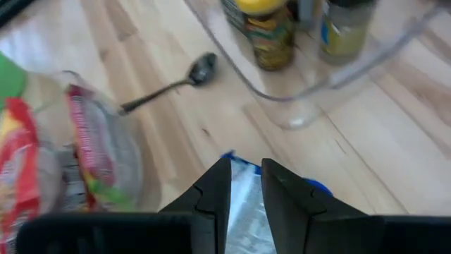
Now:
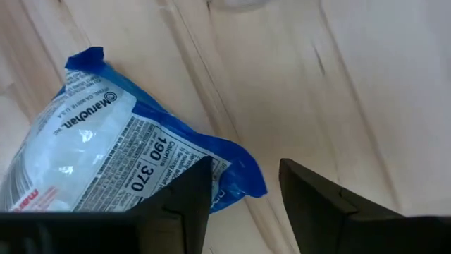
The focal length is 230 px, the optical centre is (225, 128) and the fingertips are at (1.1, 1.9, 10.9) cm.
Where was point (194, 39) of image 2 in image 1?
[276, 142]
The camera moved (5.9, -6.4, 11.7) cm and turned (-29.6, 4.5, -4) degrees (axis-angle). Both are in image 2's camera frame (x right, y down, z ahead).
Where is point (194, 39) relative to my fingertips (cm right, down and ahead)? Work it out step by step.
Match in image 1: (276, 142)
Lens distortion: small
Without the rotation = (276, 142) rotated by (29.6, -4.5, 4) degrees = (265, 20)
Shift in x = 265 - 194 = 71 px
Pixels from centre = 265 - 225 = 40 px
Depth = (focal length * move right - pixels from centre * move ahead) / shift = (230 * 5.9 - 40 * 11.7) / 71 = (1357 - 468) / 71 = 889 / 71 = 12.5 cm
Right of the camera = (x - centre x) * depth / focal length = (194 - 225) * 12.5 / 230 = -1.7 cm
Down from the camera = (y - centre y) * depth / focal length = (39 - 128) * 12.5 / 230 = -4.8 cm
From the fingertips = (right, down, depth) - fingertips = (-1.7, -4.8, 12.5) - (1.1, 1.9, 10.9) = (-2.8, -6.7, 1.6) cm
Would the fingertips close on that exact spot? no
